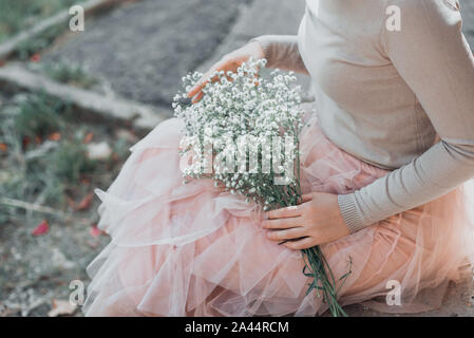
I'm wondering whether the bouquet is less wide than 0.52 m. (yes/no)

yes

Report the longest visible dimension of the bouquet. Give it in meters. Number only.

0.51

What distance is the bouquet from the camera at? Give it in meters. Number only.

1.25

